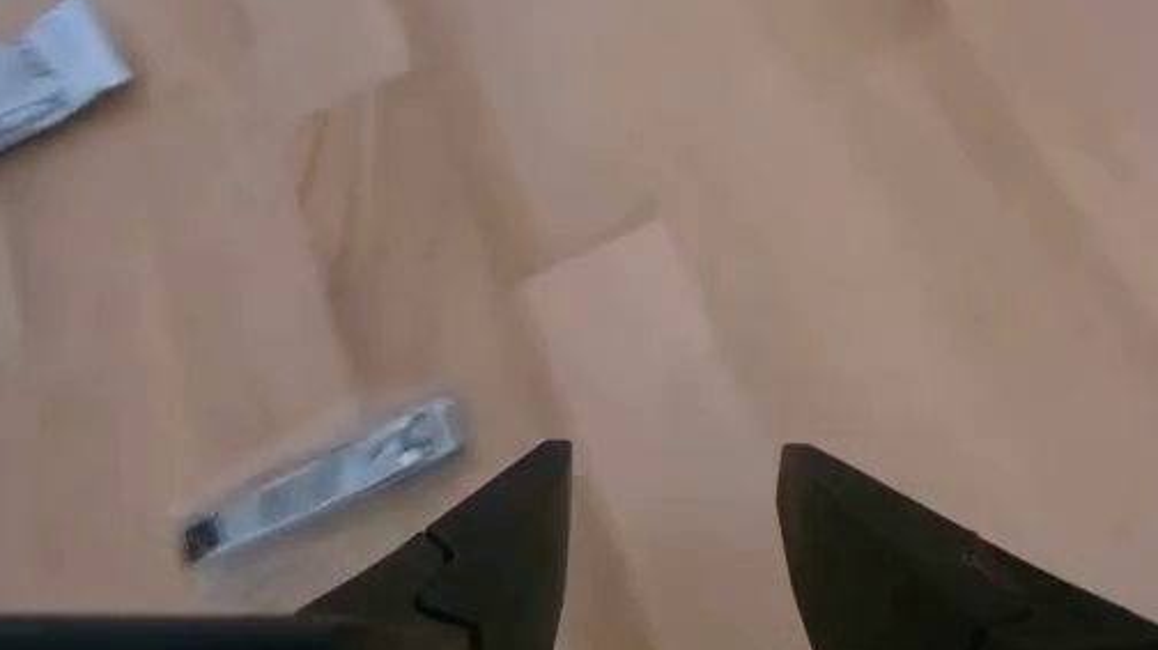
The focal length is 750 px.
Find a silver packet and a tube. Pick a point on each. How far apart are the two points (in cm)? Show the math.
Silver packet: at (315, 483), depth ≈ 18.3 cm
Tube: at (5, 93), depth ≈ 22.4 cm
Difference across the image ≈ 15.7 cm
Depth difference = 22.4 − 18.3 = 4.1 cm
Straight-line distance = √(difference across the image² + depth difference²) = √(15.7² + 4.1²) = 16.2 cm
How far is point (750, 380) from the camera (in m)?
0.180
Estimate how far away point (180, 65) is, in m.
0.236
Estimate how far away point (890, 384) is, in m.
0.175
